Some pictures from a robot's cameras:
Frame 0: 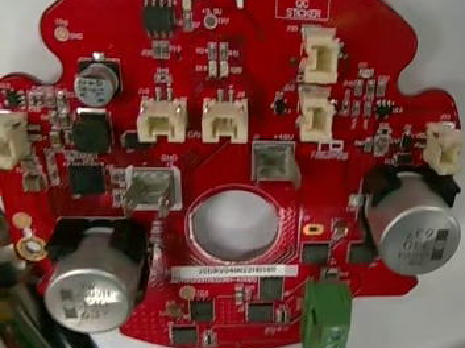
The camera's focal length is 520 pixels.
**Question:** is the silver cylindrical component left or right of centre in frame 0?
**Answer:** Right.

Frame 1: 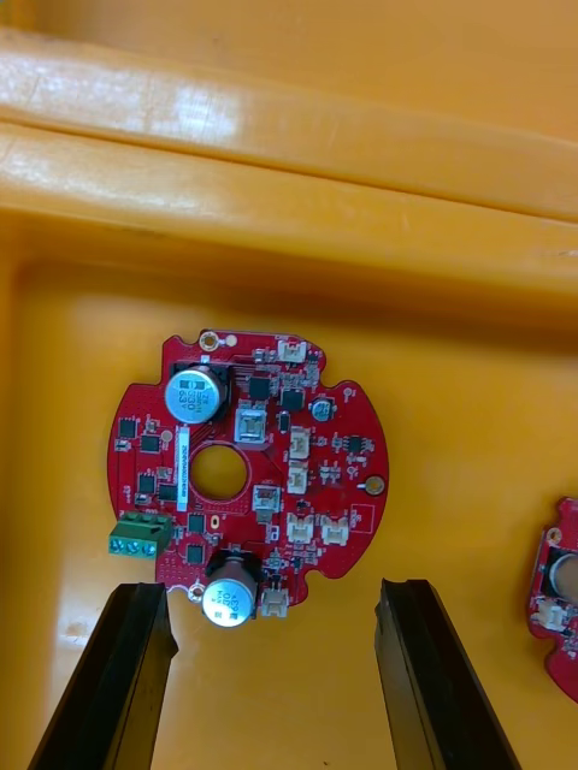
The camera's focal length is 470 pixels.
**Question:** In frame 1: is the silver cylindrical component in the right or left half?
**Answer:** Left.

